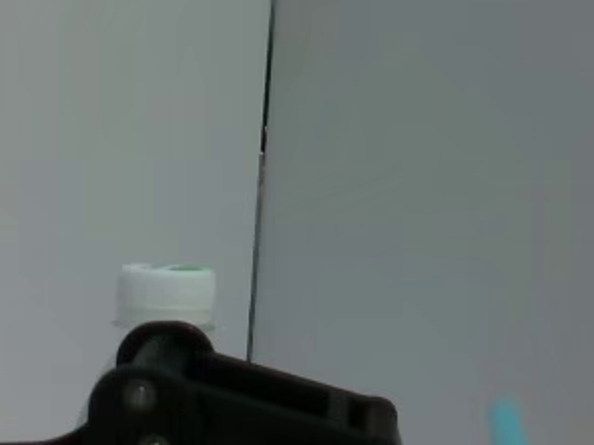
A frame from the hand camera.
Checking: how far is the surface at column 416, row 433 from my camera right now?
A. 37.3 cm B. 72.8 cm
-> B.
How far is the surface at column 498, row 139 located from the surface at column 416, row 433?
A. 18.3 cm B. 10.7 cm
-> A.
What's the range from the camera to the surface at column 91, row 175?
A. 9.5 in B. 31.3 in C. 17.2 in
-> B.
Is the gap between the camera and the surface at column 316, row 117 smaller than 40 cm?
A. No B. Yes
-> A.
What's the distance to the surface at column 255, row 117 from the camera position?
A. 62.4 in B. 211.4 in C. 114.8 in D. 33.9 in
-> D.
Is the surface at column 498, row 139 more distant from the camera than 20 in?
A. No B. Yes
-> B.
